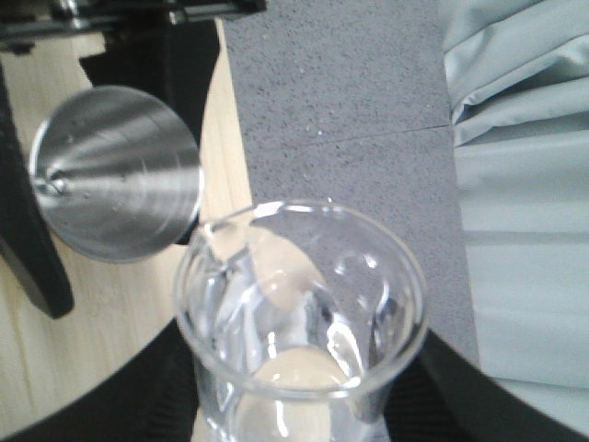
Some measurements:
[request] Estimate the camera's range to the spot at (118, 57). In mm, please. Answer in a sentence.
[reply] The spot at (118, 57) lies at roughly 135 millimeters from the camera.
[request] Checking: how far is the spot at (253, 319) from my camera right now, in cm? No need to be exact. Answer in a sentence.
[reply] In camera coordinates, the spot at (253, 319) has a depth of 11 centimeters.
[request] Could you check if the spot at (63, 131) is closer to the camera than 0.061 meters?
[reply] no
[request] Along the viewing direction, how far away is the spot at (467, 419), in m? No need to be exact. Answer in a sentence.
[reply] Relative to the camera, the spot at (467, 419) sits at a depth of 0.07 meters.
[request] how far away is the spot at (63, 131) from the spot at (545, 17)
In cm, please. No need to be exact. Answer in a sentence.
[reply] Going straight from the spot at (545, 17) to the spot at (63, 131) covers 47 centimeters.
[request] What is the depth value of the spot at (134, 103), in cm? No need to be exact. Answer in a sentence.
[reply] Seen from the camera, the spot at (134, 103) lies at a depth of 12 centimeters.
